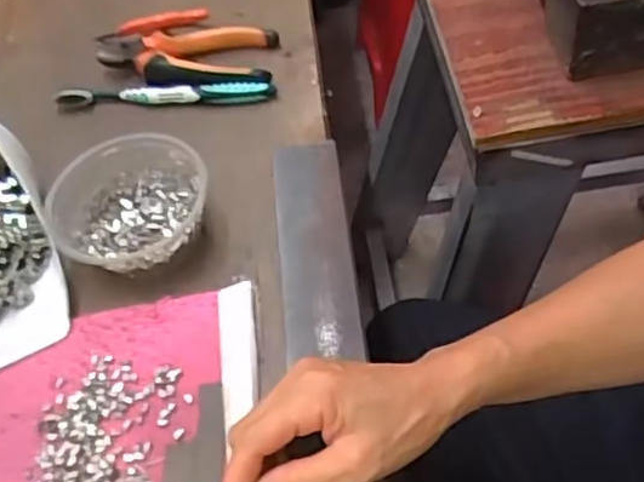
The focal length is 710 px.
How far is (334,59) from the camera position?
1.69 meters

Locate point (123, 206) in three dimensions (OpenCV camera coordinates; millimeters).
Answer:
(-142, -25, 519)

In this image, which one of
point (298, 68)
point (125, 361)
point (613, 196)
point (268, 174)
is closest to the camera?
point (125, 361)

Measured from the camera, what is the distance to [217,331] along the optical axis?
459 millimetres

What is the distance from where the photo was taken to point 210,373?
0.44m

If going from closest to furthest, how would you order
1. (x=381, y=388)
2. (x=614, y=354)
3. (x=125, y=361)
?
(x=381, y=388) → (x=614, y=354) → (x=125, y=361)

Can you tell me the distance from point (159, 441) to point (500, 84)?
40.1cm

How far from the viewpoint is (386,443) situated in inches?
14.03

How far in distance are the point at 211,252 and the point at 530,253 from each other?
33.0 cm

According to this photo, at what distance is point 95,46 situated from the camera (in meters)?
0.65

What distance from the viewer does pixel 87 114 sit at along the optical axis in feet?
1.99

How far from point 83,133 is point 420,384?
15.04 inches

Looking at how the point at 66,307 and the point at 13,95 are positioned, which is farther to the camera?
the point at 13,95

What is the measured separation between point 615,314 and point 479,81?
0.926 feet

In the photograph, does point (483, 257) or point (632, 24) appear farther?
point (483, 257)

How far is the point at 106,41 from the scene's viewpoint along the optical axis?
0.66 m

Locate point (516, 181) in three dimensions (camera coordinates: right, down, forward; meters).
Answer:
(0.175, -0.054, 0.623)

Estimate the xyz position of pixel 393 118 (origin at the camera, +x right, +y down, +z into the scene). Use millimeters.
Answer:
(98, -167, 947)

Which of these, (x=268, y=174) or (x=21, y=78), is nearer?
(x=268, y=174)

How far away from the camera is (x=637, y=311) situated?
398 millimetres

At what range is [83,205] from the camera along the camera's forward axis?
1.691ft

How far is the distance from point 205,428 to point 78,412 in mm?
78

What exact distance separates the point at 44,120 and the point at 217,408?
32.5 centimetres
